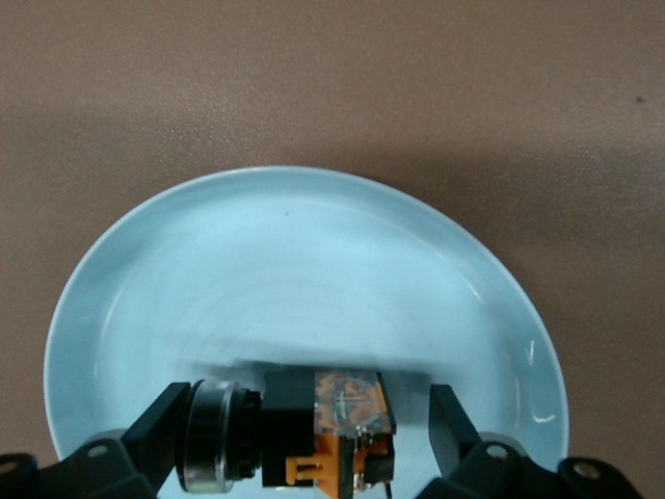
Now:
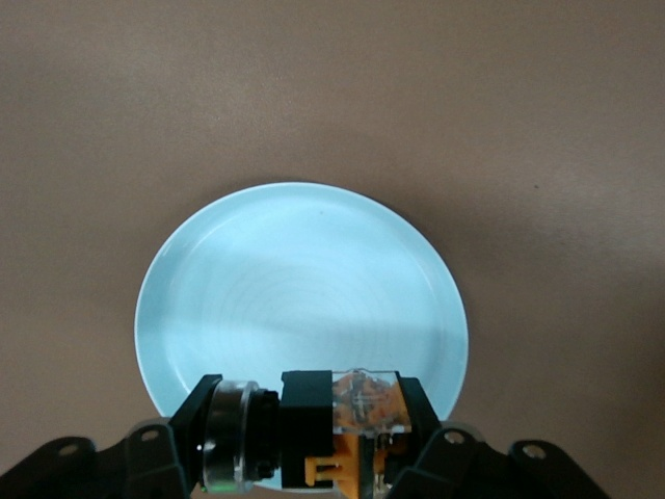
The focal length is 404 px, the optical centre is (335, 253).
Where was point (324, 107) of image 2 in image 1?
[260, 50]
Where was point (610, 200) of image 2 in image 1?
out of view
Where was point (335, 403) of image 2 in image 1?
moved
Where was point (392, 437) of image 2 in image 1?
moved
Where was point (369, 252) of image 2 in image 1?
[371, 258]
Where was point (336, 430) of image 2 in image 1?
moved
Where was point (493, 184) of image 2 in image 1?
[552, 112]
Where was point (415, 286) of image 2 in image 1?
[453, 299]
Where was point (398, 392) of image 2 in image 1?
on the gripper
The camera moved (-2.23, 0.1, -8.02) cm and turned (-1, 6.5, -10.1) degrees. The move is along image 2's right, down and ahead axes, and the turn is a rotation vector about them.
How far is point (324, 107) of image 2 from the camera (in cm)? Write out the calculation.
Match in image 1: (260, 50)
Lens distortion: small
Corrected for the turn = (260, 50) rotated by (1, -6.5, 10.1) degrees = (250, 22)
Parallax in y = 22 - 107 = -85 px
Pixels from centre = 22 - 253 = -231 px
Depth = (focal length * move down - pixels from centre * move ahead) / parallax = (404 * 0.1 - (-231) * (-8.02)) / (-85) = (40.4 - 1852.62) / (-85) = -1812.22 / (-85) = 21.3 cm
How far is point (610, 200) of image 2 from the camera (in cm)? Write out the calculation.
Match in image 1: out of view, so can't triangulate
Depth by eye ≈ 21.8 cm
